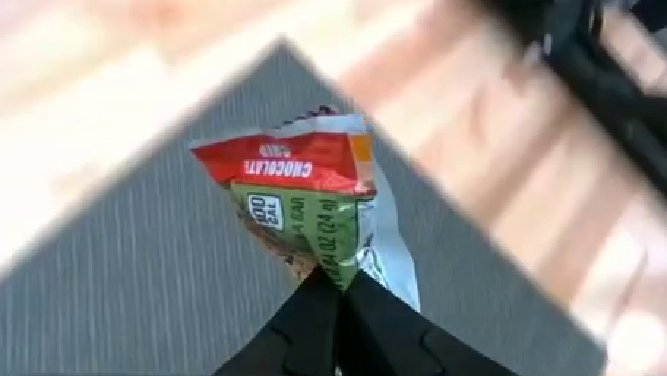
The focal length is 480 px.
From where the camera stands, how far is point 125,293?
255 millimetres

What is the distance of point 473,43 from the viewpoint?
0.457m

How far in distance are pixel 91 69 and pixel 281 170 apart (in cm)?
25.7

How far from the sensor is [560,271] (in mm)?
402

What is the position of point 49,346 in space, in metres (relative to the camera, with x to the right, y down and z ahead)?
(-0.148, 0.082, 0.231)

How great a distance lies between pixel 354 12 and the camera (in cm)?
40.7

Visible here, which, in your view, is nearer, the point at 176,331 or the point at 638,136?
the point at 176,331

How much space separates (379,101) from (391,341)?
32.8 cm

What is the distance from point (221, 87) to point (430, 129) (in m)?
0.172

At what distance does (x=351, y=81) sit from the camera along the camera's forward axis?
1.242 ft

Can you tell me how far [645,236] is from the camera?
465mm

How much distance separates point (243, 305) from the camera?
0.281 metres

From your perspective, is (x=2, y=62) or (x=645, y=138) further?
(x=645, y=138)

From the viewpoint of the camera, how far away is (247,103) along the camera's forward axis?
33.2 centimetres

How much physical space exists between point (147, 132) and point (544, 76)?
1.260 feet

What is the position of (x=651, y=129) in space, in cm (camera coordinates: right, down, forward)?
(31.4, -5.7, 49.5)

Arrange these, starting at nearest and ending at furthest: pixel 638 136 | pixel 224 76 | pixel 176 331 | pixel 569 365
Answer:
pixel 176 331 → pixel 224 76 → pixel 569 365 → pixel 638 136
